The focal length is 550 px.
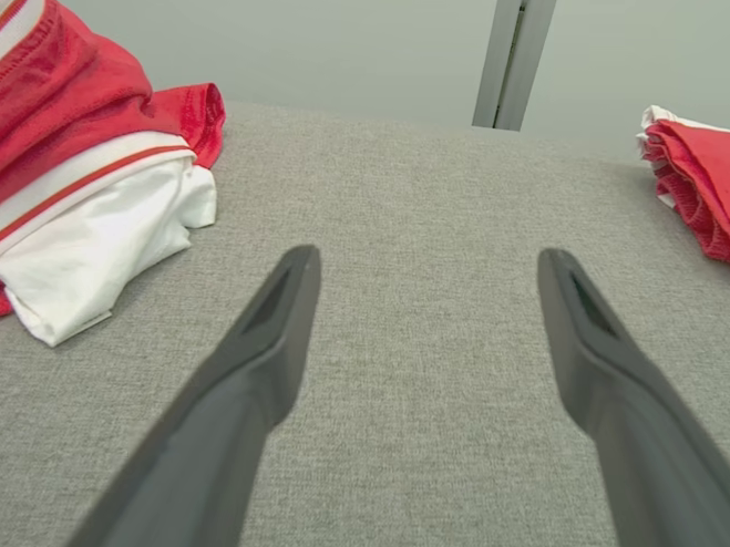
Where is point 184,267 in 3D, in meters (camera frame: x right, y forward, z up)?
(-0.089, 0.275, 0.004)

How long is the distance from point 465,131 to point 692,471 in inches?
16.74

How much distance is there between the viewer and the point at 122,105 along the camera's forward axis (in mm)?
263

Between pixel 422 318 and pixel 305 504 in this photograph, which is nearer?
pixel 305 504

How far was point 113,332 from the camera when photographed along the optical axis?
241 millimetres

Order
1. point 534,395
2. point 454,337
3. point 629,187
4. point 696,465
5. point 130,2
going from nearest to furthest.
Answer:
point 696,465 → point 534,395 → point 454,337 → point 629,187 → point 130,2

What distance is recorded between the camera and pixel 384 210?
325 mm

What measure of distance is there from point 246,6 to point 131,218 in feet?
1.786

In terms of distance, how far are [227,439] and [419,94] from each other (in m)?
0.745

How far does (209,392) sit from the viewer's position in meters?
0.077

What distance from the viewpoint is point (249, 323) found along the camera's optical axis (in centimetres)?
9.0

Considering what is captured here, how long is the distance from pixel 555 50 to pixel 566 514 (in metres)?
0.682

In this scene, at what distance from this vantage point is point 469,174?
374 mm

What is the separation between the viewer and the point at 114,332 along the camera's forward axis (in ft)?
0.792

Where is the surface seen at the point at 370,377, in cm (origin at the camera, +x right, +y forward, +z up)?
(0.3, 23.2, -4.3)

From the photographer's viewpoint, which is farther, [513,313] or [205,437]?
[513,313]

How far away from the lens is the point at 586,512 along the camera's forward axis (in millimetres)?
196

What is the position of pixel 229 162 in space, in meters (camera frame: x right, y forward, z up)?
(-0.089, 0.362, 0.075)

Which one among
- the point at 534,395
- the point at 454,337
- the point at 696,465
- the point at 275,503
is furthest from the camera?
the point at 454,337

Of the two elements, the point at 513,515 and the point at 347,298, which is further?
the point at 347,298

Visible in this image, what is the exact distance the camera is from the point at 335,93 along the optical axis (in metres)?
0.759

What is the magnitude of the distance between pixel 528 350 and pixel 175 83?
685mm

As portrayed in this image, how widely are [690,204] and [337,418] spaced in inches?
10.72
